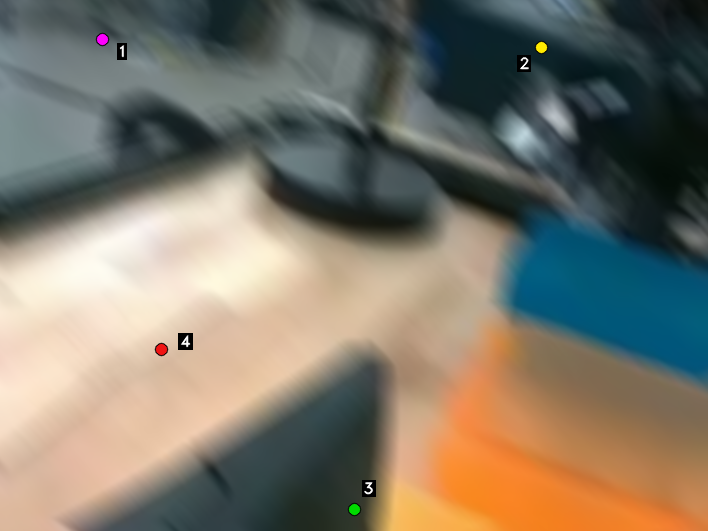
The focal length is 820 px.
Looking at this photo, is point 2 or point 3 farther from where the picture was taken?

Point 2

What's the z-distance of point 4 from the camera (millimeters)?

445 millimeters

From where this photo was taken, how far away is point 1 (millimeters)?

3673 millimeters

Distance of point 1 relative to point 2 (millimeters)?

2944 millimeters

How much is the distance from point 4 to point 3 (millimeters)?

368 millimeters

